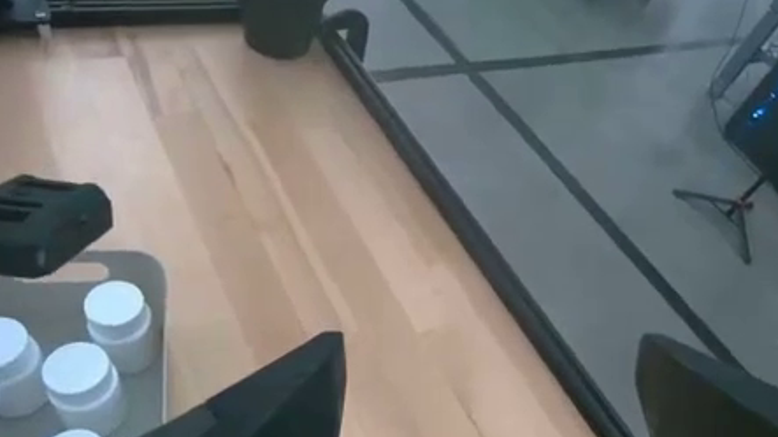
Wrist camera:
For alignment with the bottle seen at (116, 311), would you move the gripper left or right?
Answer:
The bottle seen at (116, 311)? left.
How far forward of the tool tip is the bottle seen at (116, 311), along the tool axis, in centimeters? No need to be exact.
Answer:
26 centimeters more.
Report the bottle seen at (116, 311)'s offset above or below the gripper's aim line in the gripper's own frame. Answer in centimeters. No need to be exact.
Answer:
The gripper should go 10 centimeters down.
